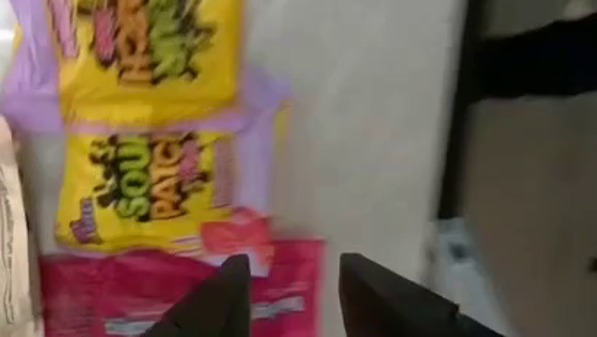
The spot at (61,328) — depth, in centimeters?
15.6 cm.
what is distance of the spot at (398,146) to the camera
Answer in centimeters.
21.3 cm.
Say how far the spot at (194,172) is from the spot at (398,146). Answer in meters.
0.094 m.
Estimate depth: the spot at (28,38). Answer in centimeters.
13.3 cm.
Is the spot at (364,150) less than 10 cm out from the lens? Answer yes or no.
No.
